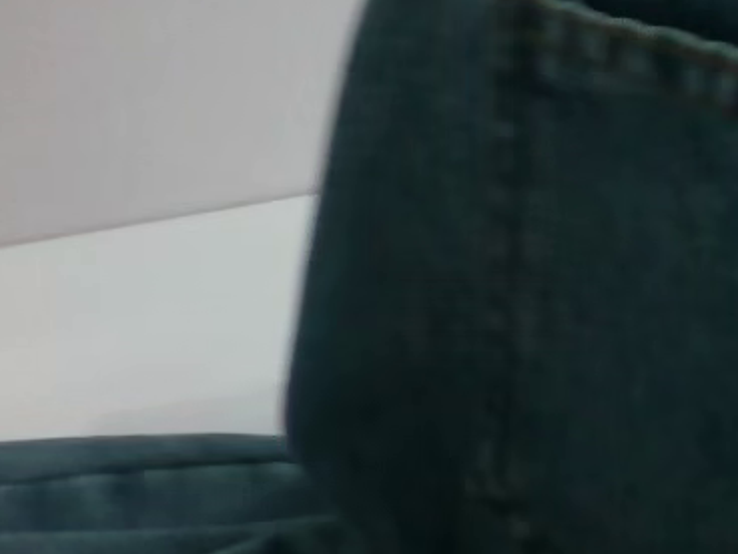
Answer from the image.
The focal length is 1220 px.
Prompt: Check whether the distance from the camera to the surface at 299,87 exceeds 100 centimeters.
[a] No
[b] Yes
Response: a

Prompt: Check whether the distance from the camera to the surface at 71,171 exceeds 20 centimeters.
[a] Yes
[b] No
Response: a

Prompt: Check whether the distance from the camera to the surface at 39,259 exceeds 17 centimeters.
[a] Yes
[b] No
Response: a

Prompt: Check whether the distance from the camera to the surface at 67,211 exceeds 19 centimeters.
[a] No
[b] Yes
Response: b

Prompt: Check whether the distance from the camera to the surface at 177,41 exceeds 90 centimeters.
[a] Yes
[b] No
Response: b

Prompt: Check whether the distance from the camera to the surface at 205,187 exceeds 95 centimeters.
[a] Yes
[b] No
Response: b

